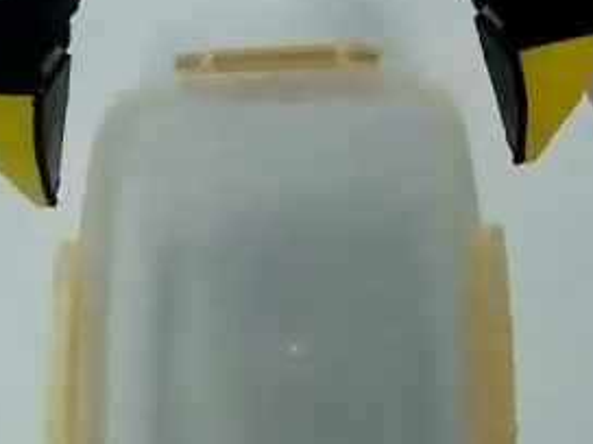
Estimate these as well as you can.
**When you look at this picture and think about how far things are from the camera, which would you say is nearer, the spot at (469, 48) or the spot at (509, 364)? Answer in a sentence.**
The spot at (509, 364) is closer to the camera.

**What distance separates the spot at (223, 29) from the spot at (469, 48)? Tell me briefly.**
Just about 13.1 cm.

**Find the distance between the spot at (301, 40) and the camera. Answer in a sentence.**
It's roughly 23.0 cm from the lens.

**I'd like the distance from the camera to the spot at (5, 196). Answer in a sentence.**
Its depth is about 20.4 cm.

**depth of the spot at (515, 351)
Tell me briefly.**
16.9 cm from the camera.

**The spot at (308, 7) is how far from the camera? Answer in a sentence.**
The spot at (308, 7) sits about 24.0 cm away.

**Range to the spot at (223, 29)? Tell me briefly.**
23.6 cm, roughly.

